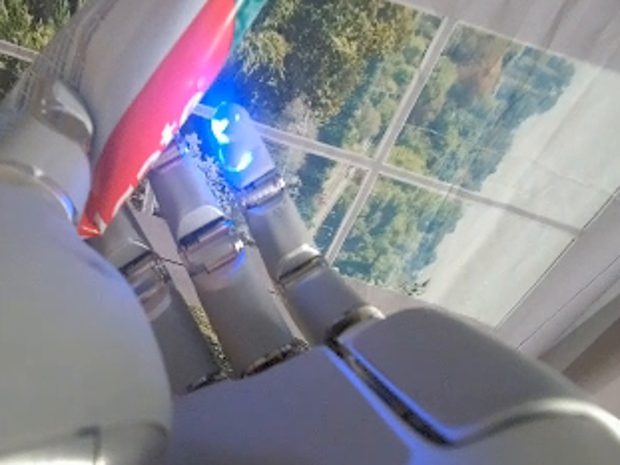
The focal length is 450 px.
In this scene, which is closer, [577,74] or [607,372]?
[577,74]

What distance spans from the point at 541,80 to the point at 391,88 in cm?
10.9

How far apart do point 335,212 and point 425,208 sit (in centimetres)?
8.2

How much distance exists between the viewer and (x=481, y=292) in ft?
1.729

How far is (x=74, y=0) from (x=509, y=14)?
0.336 meters

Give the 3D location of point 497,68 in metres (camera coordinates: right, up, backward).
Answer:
(0.136, 0.115, -0.410)

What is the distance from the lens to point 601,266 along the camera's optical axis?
515mm

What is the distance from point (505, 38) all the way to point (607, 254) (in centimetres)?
22.8

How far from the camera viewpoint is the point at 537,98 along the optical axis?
42.5cm

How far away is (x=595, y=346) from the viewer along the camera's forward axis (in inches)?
22.03

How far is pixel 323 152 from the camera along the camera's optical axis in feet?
1.418

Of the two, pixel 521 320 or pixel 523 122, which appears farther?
pixel 521 320

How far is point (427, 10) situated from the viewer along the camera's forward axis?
0.383 meters

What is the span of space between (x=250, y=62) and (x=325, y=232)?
0.171m

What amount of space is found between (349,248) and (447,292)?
4.61 inches

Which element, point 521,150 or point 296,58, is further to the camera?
point 521,150

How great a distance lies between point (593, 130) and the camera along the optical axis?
0.442m

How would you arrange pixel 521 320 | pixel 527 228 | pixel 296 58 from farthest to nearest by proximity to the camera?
pixel 521 320 → pixel 527 228 → pixel 296 58

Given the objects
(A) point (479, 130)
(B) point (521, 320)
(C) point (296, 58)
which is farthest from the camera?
(B) point (521, 320)

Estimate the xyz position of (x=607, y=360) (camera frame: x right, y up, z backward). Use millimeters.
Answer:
(297, -127, -559)

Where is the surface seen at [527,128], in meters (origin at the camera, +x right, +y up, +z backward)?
(0.169, 0.076, -0.437)

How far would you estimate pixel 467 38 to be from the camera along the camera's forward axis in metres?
0.396

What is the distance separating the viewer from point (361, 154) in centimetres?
43.7
